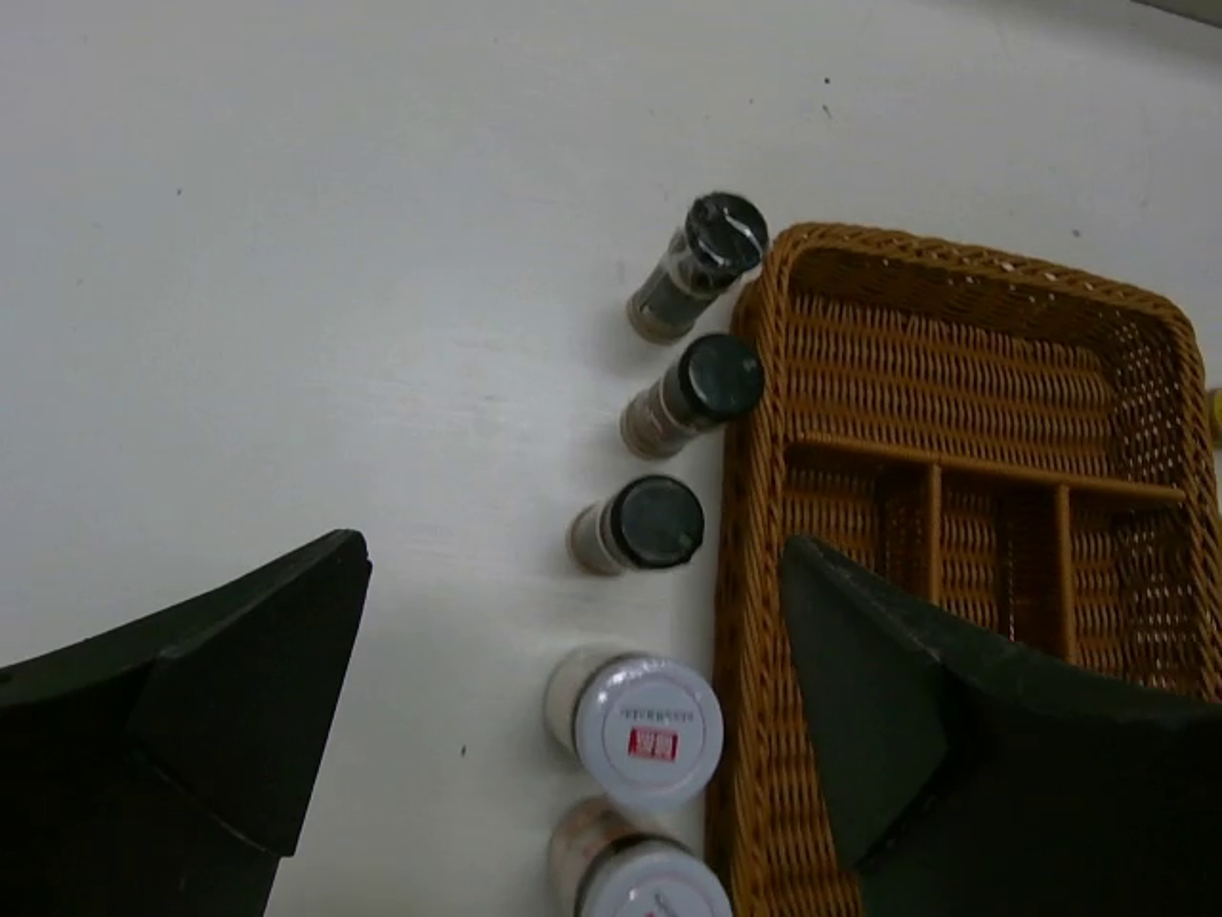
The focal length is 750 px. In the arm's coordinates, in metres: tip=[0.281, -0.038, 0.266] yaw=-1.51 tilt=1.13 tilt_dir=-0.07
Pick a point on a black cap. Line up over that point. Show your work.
Black cap: at (655, 511)
Where the gripper would land: (462, 604)
Offset right in the picture ≈ 0.068 m
Offset up in the picture ≈ 0.035 m
Picture right, in the arm's axes = (cos(yaw), sin(yaw)) = (cos(-1.51), sin(-1.51)) = (0.061, -0.998)
Picture up, in the arm's axes = (-sin(yaw), cos(yaw)) = (0.998, 0.061)
Move = offset right × picture right + offset up × picture up = 0.068 × (0.061, -0.998) + 0.035 × (0.998, 0.061) = (0.039, -0.066) m
New position = tip + move = (0.281, -0.038) + (0.039, -0.066) = (0.320, -0.104) m
Distance to move = √(0.039² + (-0.066)²) = 0.077 m
Lined up before the move (within 0.02 m)? 0.077 ≥ 0.02, so no
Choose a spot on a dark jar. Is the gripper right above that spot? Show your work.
Dark jar: at (711, 386)
Where the gripper would land: (462, 604)
Offset right in the picture ≈ 0.094 m
Offset up in the picture ≈ 0.089 m
Picture right, in the arm's axes = (cos(yaw), sin(yaw)) = (cos(-1.51), sin(-1.51)) = (0.061, -0.998)
Picture up, in the arm's axes = (-sin(yaw), cos(yaw)) = (0.998, 0.061)
Move = offset right × picture right + offset up × picture up = 0.094 × (0.061, -0.998) + 0.089 × (0.998, 0.061) = (0.095, -0.088) m
New position = tip + move = (0.281, -0.038) + (0.095, -0.088) = (0.376, -0.126) m
Distance to move = √(0.095² + (-0.088)²) = 0.129 m
Lined up (within 0.02 m)? 0.129 ≥ 0.02, so no
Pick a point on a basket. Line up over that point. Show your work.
Basket: at (978, 419)
Where the gripper would land: (462, 604)
Offset right in the picture ≈ 0.319 m
Offset up in the picture ≈ 0.119 m
Picture right, in the arm's axes = (cos(yaw), sin(yaw)) = (cos(-1.51), sin(-1.51)) = (0.061, -0.998)
Picture up, in the arm's axes = (-sin(yaw), cos(yaw)) = (0.998, 0.061)
Move = offset right × picture right + offset up × picture up = 0.319 × (0.061, -0.998) + 0.119 × (0.998, 0.061) = (0.138, -0.311) m
New position = tip + move = (0.281, -0.038) + (0.138, -0.311) = (0.419, -0.349) m
Distance to move = √(0.138² + (-0.311)²) = 0.340 m
Lined up before the move (within 0.02 m)? 0.340 ≥ 0.02, so no
